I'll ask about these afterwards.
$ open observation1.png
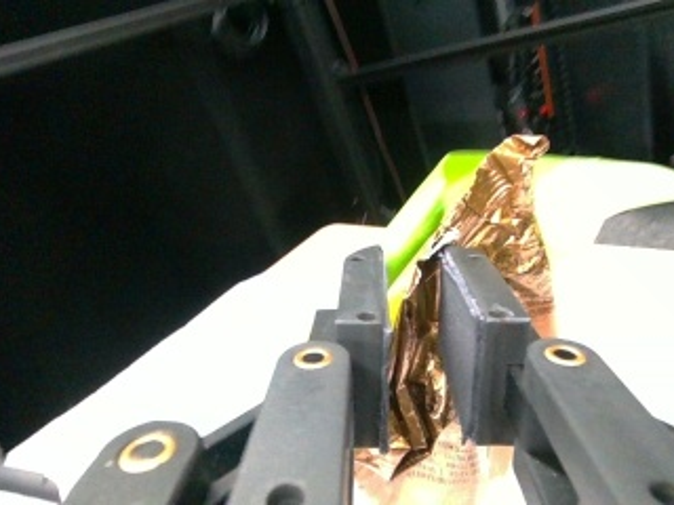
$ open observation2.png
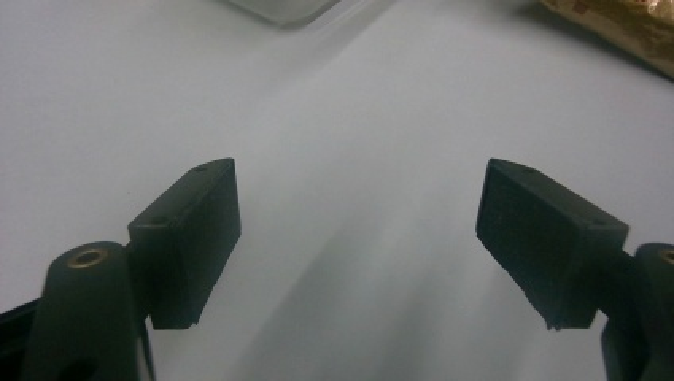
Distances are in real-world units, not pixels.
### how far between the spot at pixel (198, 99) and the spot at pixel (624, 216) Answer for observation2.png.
0.7 feet

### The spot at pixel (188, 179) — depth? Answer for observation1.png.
4.0 feet

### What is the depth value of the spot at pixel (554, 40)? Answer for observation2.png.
0.6 feet

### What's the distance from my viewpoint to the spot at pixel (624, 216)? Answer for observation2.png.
0.4 feet

